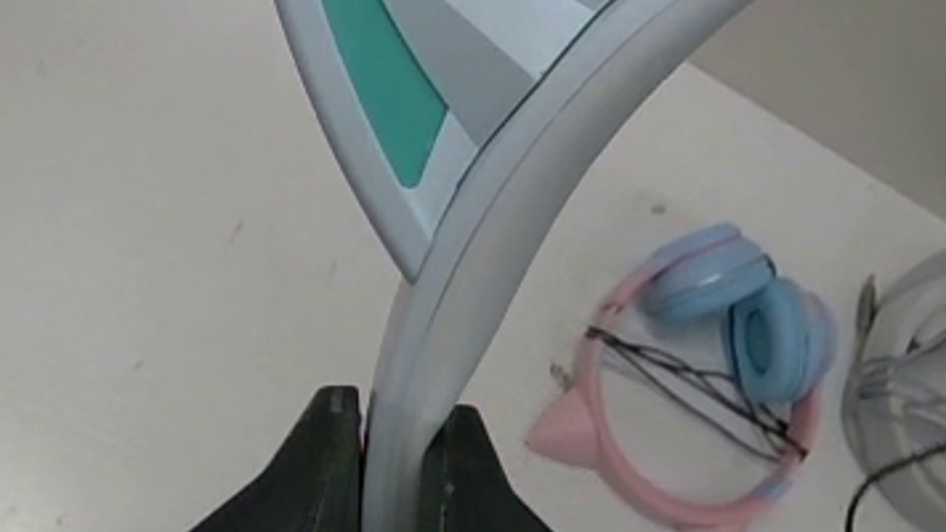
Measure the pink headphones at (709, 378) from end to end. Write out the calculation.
Actual span ≈ 18.9 cm
Edges: (623, 499), (781, 278)
Span in pixels = √((781 − 623)² + (499 − 278)²) = 272 px
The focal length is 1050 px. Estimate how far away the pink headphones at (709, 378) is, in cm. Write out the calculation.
Depth = focal length × actual span / span in pixels = 1050 × 18.9 / 272 = 73.0 cm
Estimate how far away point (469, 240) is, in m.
0.119
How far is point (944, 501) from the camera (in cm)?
74.5
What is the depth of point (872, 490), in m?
0.778
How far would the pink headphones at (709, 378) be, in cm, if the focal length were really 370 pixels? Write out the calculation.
Depth = focal length × actual span / span in pixels = 370 × 18.9 / 272 = 25.7 cm
